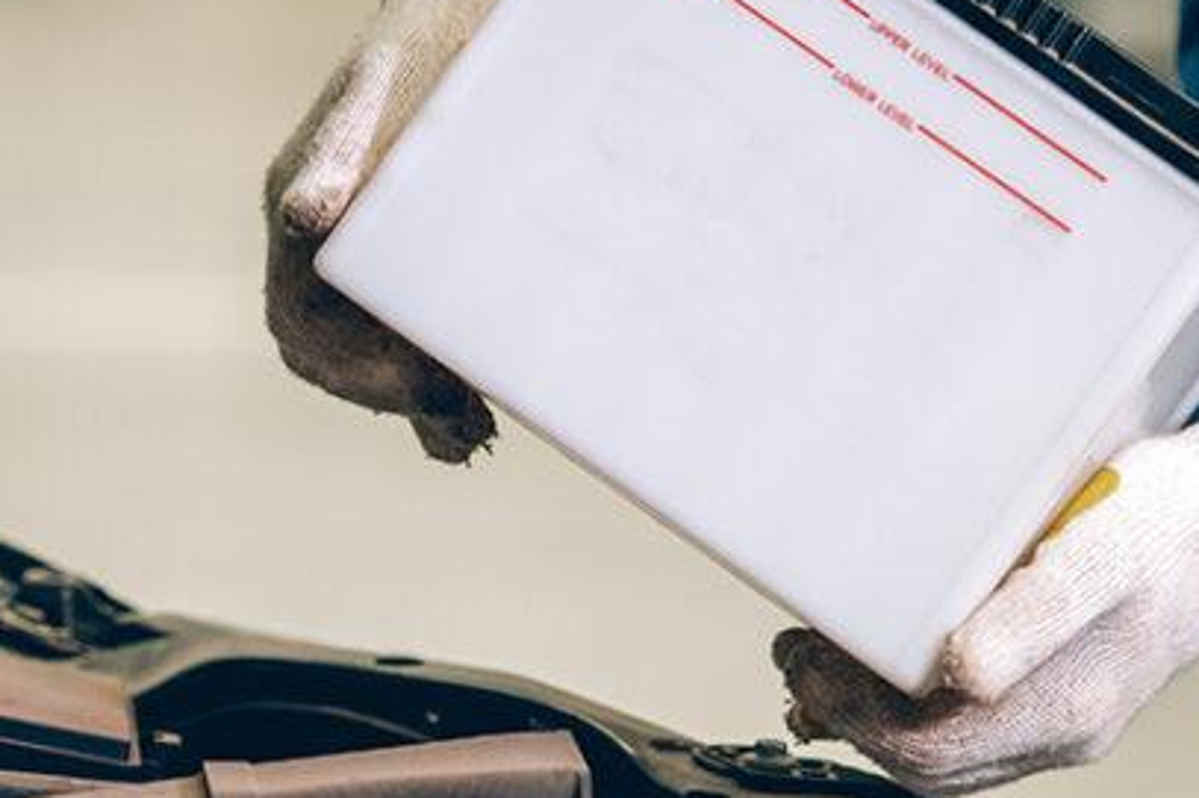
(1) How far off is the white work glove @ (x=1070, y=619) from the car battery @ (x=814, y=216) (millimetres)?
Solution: Approx. 161 millimetres.
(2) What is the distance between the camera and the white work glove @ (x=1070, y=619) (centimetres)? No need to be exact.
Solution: Approx. 165 centimetres.
